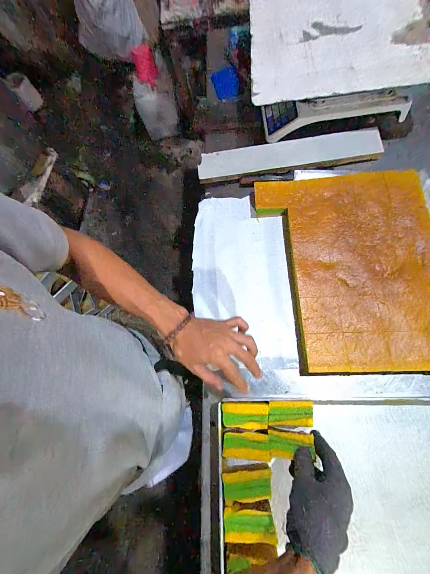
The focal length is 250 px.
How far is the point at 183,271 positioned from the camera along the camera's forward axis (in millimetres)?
595

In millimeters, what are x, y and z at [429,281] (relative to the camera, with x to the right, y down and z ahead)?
(418, -10, 485)

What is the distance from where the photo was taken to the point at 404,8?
0.623 metres

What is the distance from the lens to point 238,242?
2.005ft

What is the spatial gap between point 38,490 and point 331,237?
0.590 metres

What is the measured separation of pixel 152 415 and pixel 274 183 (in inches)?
21.90

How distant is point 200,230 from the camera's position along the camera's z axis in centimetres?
62.6

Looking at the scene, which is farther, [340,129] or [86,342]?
[340,129]

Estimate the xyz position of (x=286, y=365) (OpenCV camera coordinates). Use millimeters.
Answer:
(143, 156, 494)

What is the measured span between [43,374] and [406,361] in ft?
1.785

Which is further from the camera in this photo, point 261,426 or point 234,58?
point 234,58

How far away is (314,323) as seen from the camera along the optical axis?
1.597ft

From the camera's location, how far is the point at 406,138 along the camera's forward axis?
63.8cm

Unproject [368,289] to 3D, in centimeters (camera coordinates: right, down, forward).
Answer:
(30.3, 0.5, 49.2)

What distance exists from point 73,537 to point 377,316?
534mm

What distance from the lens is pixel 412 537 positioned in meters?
0.385

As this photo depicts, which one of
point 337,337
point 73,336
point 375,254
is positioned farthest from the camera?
point 375,254

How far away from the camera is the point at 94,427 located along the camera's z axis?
260 millimetres

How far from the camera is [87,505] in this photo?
0.845ft

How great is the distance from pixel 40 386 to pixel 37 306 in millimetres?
68

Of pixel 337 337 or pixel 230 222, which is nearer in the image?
pixel 337 337

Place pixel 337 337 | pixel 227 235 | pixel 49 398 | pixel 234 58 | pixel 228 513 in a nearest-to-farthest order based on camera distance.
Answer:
pixel 49 398, pixel 228 513, pixel 337 337, pixel 227 235, pixel 234 58

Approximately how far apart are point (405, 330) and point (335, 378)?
5.99 inches
